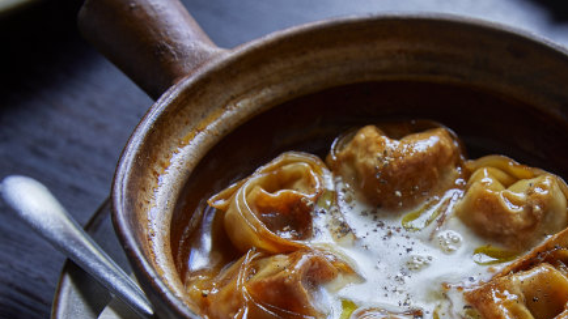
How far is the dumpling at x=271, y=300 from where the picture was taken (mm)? 325 millimetres.
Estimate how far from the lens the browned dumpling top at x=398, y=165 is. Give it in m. The browned dumpling top at x=398, y=165 sits about 0.360 metres away.
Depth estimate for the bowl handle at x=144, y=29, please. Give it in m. 0.367 metres, roughly.
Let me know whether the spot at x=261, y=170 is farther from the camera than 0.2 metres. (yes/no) yes
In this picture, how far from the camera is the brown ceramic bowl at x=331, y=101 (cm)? 38.1 centimetres.
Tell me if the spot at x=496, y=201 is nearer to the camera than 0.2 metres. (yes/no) no
